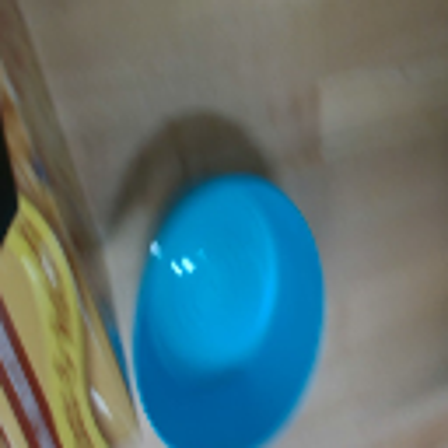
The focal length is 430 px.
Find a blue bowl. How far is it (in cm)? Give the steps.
Pixel: (229, 316)
Endpoints: (138, 311), (320, 311)
Span in pixels = 320 - 138 = 182 px
True span ≈ 10.3 cm
Depth = focal length · true span / span in pixels = 430 · 10.3 / 182 = 24.3 cm
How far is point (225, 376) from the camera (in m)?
0.26
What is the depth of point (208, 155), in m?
0.23
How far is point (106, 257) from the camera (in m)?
0.22
